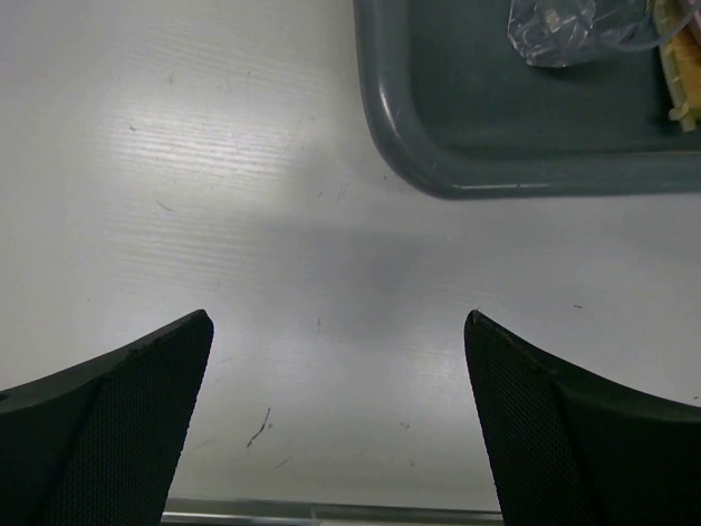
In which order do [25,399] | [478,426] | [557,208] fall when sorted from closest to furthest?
[25,399] → [557,208] → [478,426]

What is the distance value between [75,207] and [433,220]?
0.264m

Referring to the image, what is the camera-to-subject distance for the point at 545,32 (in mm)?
309

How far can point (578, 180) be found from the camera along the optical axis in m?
0.196

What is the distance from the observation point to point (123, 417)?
0.092 m

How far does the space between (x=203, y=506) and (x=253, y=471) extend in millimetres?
53

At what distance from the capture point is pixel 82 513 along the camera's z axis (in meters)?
0.079

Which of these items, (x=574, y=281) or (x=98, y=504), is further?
(x=574, y=281)

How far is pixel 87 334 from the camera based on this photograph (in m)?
0.333

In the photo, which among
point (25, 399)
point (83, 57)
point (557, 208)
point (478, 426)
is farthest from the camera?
point (478, 426)

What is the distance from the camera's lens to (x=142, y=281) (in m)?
0.329

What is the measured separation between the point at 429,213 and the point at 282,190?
11.3cm

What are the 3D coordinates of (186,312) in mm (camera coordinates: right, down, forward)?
(-126, 38, 338)

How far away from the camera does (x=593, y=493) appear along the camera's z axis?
0.069m

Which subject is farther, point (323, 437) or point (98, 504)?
point (323, 437)

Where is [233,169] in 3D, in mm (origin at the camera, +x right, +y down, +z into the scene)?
(-85, -68, 319)

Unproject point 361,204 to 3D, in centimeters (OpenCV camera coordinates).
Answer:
(0.8, -4.4, 33.5)

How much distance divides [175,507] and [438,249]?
0.309 meters

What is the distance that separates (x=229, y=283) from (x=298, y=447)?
154mm

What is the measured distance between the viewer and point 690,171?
0.203 m

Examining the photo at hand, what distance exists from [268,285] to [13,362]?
0.202 m

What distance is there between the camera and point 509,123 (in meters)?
0.327

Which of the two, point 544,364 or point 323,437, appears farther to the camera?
point 323,437
